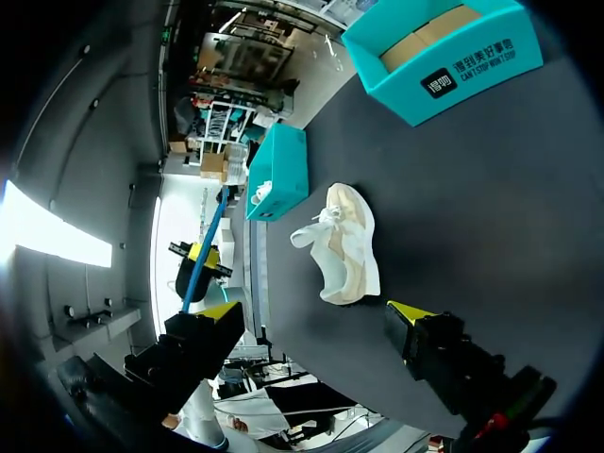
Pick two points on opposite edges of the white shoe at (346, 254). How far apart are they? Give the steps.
True size ≈ 20.3 cm
Edge pixels: (322, 209), (367, 293)
Size in the image = √((367 - 322)² + (293 - 209)²) = 95 px
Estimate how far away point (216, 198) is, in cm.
417.6
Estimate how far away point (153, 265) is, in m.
3.501
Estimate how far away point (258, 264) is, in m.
1.251
